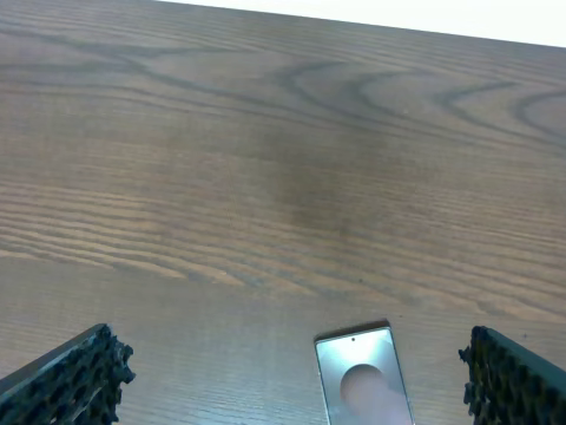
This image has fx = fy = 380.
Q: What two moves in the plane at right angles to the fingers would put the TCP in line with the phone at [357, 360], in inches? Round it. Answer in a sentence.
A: The in-plane displacement between the gripper axis and the phone at [357, 360] amounts to 2 inches right and 8 inches down.
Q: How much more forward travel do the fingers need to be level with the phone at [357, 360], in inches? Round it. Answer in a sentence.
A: In the gripper's forward direction, the gap from the tips to the phone at [357, 360] measures 8 inches.
